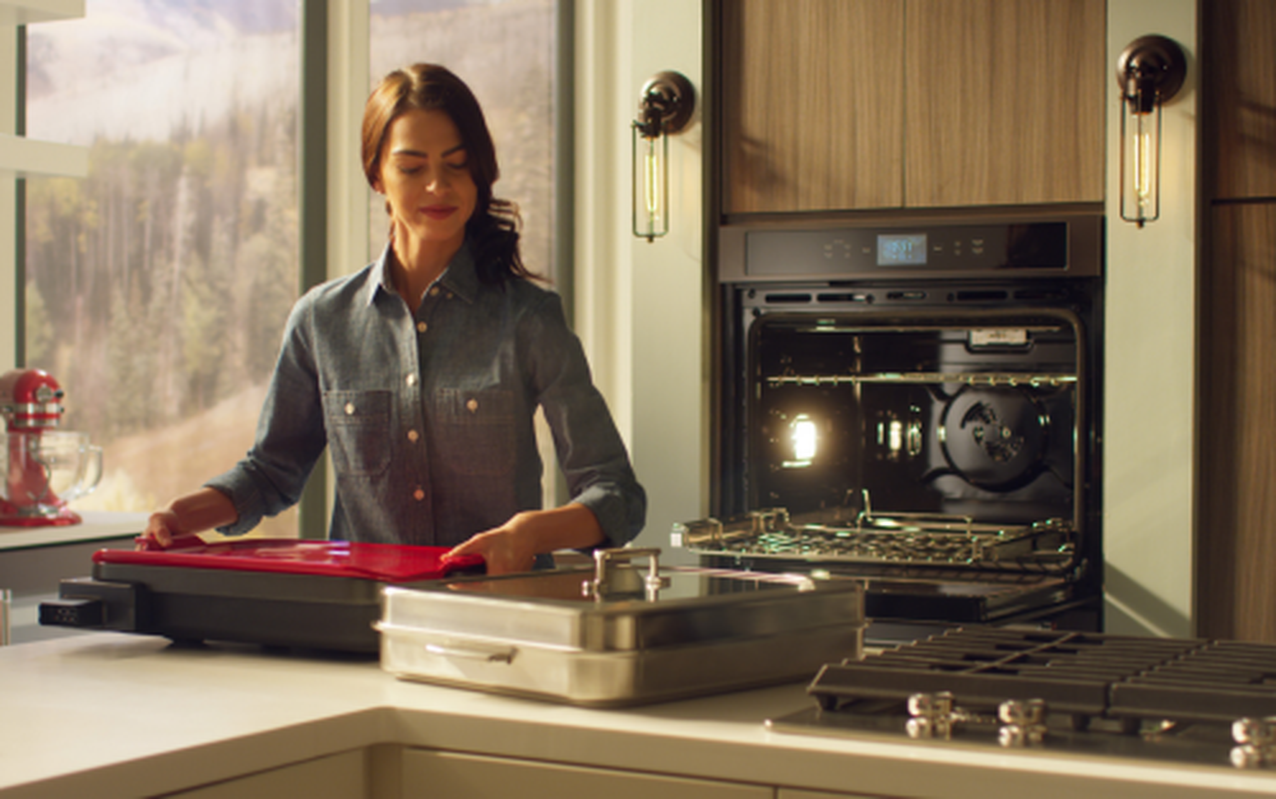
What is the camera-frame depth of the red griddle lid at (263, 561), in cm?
138.9
